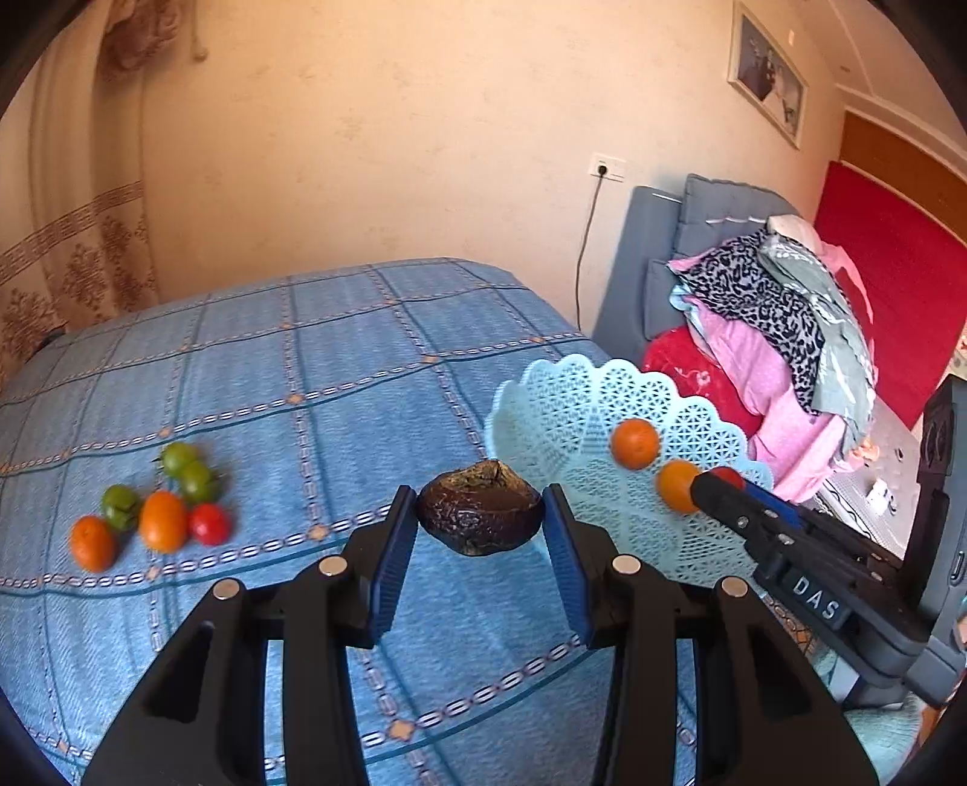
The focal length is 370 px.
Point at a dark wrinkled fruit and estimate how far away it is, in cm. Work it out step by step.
Pixel: (481, 508)
Endpoints: (425, 528), (537, 492)
Apparent size = sqrt((537 - 425)^2 + (528 - 492)^2) = 118 px
True size: about 3.7 cm
Distance = focal length * true size / apparent size = 370 * 3.7 / 118 = 11.6 cm
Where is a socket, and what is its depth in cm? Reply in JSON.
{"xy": [616, 165], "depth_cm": 115.0}
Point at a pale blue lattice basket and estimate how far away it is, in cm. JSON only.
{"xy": [552, 421], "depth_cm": 27.2}
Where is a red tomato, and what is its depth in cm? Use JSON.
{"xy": [210, 525], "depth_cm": 17.3}
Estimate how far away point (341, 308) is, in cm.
40.6
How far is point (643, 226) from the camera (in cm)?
128.2
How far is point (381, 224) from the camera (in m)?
1.00
